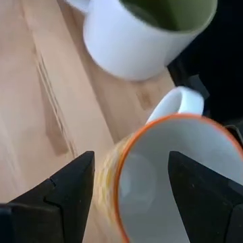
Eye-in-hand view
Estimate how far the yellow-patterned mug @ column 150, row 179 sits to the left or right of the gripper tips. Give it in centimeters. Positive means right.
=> +2.6
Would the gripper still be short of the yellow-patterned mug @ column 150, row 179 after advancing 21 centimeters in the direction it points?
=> No
